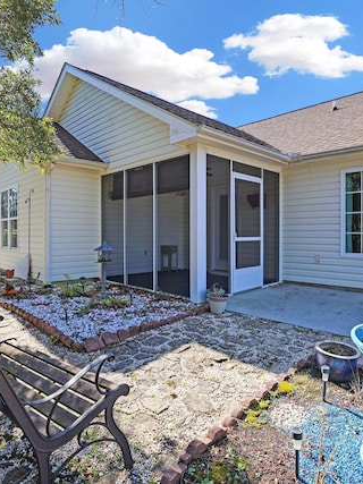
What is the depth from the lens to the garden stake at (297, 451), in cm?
178.0
